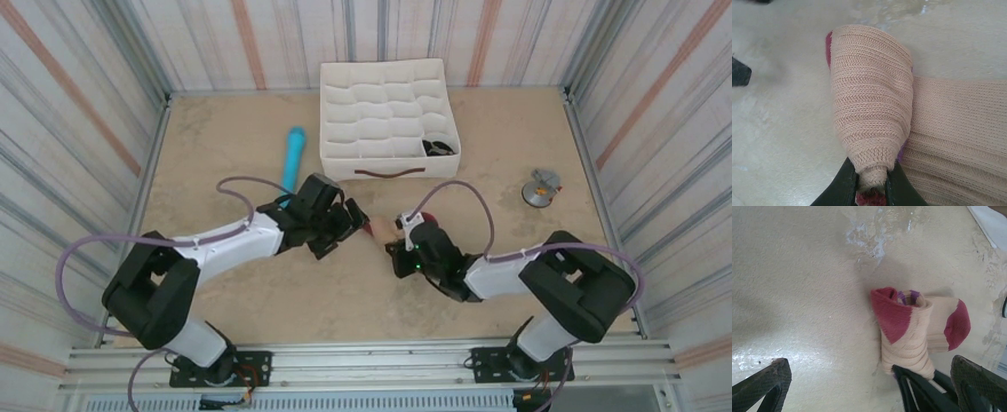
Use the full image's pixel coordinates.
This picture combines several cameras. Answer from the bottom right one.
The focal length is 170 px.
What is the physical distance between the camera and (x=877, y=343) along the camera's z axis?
0.594 ft

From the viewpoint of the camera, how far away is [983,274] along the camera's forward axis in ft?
0.943

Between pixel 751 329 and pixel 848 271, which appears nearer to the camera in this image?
pixel 751 329

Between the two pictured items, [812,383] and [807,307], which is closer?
[807,307]

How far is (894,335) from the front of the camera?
0.149 meters

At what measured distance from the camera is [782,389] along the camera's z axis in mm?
87

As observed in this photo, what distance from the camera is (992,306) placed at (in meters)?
0.356

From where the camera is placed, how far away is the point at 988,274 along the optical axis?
0.299 m

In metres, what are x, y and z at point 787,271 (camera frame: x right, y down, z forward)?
(-0.054, -0.025, 0.113)

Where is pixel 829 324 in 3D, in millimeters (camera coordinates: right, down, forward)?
(-32, 14, 141)

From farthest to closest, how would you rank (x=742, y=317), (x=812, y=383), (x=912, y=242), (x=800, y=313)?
(x=912, y=242) > (x=812, y=383) > (x=800, y=313) > (x=742, y=317)

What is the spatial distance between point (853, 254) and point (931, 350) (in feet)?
0.518

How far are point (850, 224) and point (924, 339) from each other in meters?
0.119

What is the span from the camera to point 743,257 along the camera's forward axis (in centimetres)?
9.7

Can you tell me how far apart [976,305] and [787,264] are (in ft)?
1.049

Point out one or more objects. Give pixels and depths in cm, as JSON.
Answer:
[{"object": "beige sock", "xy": [908, 335], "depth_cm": 14.4}]

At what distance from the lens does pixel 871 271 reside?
152mm

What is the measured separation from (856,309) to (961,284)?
18.5 cm
